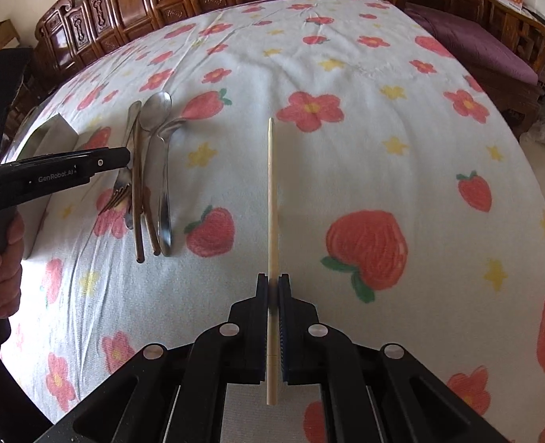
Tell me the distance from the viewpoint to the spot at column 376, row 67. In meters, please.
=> 0.210
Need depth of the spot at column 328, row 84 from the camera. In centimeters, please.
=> 20.3
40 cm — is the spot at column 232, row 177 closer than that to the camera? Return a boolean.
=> True
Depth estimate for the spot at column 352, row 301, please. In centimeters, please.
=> 12.1
